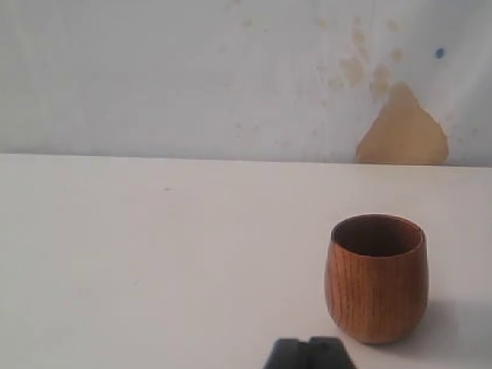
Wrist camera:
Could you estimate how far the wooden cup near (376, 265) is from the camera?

Approximately 15.4 inches.

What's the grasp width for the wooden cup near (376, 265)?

It measures about 2.8 inches.

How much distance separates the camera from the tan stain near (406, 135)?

About 26.9 inches.

